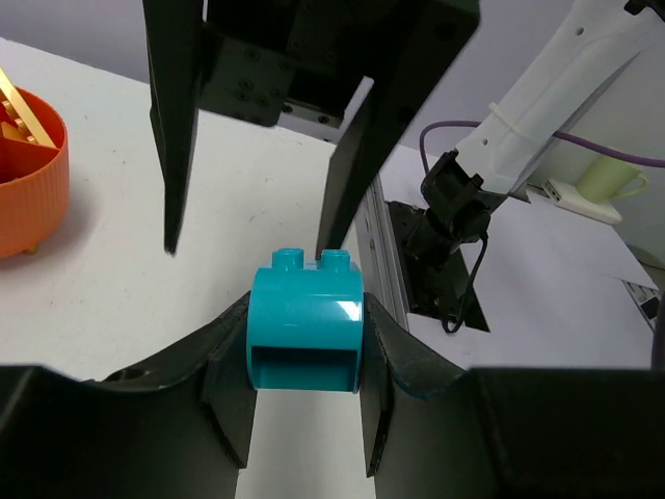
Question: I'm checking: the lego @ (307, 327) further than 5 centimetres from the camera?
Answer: yes

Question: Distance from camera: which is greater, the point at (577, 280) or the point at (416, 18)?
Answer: point at (577, 280)

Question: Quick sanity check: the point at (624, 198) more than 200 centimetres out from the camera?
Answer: no

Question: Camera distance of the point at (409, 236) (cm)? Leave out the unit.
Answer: 54.7

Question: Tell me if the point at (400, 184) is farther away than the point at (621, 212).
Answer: no

